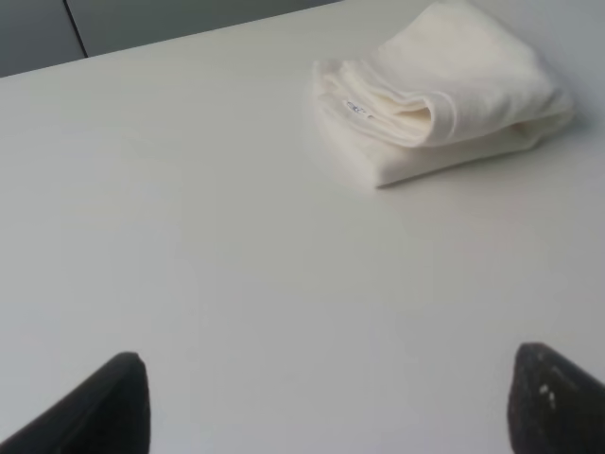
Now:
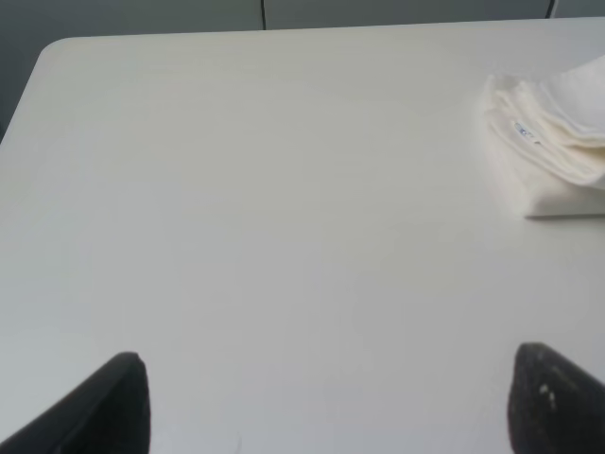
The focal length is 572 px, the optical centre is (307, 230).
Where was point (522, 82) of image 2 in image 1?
[345, 63]
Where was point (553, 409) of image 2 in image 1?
on the gripper
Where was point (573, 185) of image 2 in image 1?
[408, 149]
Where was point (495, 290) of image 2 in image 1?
[363, 264]
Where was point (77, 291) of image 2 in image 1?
out of view
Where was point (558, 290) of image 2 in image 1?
[417, 249]
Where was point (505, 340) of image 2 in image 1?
[380, 307]
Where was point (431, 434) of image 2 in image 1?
[331, 418]
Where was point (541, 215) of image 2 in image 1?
[389, 182]
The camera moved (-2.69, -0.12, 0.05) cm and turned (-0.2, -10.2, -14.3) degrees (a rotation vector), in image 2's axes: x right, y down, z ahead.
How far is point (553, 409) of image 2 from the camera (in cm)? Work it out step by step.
Same point in image 1: it moves with the camera, so can't triangulate
Depth by eye ≈ 10.4 cm
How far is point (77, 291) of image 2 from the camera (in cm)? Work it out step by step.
Same point in image 1: out of view, so can't triangulate
Depth by eye ≈ 41.6 cm
